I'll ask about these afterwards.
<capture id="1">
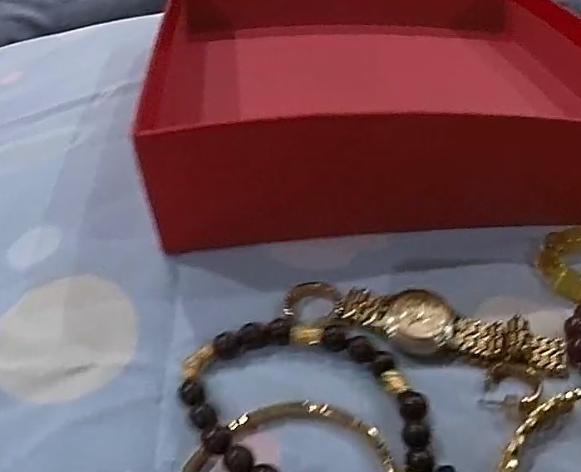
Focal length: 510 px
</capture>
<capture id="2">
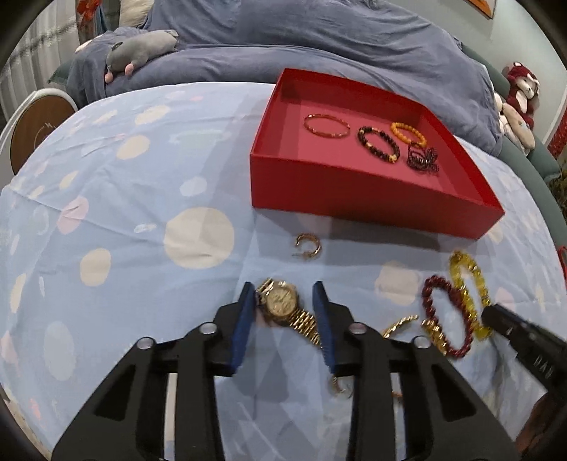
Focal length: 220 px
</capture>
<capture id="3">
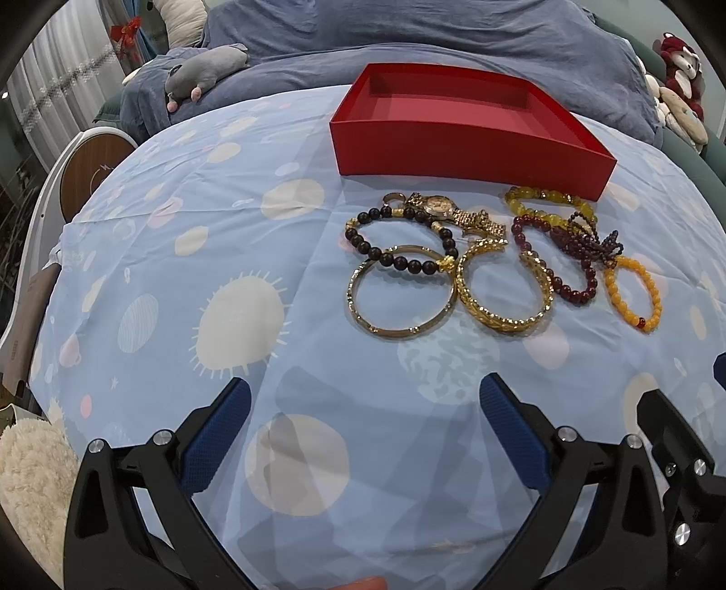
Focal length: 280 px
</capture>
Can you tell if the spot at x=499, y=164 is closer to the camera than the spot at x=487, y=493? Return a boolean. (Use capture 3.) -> False
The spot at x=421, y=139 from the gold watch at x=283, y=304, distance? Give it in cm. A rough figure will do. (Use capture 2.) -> 32
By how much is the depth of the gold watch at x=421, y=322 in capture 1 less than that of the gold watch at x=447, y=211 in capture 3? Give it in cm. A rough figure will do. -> 3
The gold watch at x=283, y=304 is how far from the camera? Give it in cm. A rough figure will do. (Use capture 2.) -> 12
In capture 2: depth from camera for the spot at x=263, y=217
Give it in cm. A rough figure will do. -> 16
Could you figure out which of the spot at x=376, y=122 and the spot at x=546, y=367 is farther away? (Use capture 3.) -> spot at x=376, y=122
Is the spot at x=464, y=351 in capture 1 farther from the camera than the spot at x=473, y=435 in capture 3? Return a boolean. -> True
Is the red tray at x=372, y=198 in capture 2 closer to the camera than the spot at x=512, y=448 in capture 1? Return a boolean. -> False
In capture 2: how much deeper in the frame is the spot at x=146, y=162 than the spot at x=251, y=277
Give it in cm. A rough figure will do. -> 5
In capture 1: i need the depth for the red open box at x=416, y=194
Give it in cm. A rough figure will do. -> 17
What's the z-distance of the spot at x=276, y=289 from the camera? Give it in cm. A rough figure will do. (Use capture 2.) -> 12
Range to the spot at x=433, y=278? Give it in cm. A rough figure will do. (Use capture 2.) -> 14
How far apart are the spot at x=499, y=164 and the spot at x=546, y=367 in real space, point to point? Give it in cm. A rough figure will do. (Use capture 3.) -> 15
